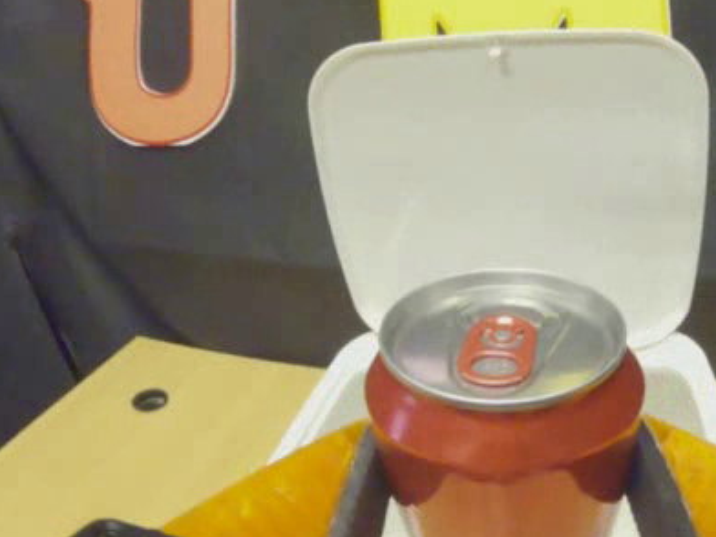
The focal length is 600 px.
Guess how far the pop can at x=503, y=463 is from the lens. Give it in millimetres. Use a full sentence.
From the look of it, the pop can at x=503, y=463 is 106 millimetres from the camera.
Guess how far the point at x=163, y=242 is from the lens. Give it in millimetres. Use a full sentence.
From the look of it, the point at x=163, y=242 is 824 millimetres from the camera.
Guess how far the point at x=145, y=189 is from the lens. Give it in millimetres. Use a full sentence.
From the look of it, the point at x=145, y=189 is 798 millimetres from the camera.
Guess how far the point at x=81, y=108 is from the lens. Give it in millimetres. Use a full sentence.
From the look of it, the point at x=81, y=108 is 796 millimetres from the camera.
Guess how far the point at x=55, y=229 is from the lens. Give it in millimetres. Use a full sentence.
From the look of it, the point at x=55, y=229 is 936 millimetres from the camera.
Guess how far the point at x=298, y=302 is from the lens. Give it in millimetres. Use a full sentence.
From the look of it, the point at x=298, y=302 is 774 millimetres from the camera.
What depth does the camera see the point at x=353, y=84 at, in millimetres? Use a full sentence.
The camera sees the point at x=353, y=84 at a depth of 263 millimetres.
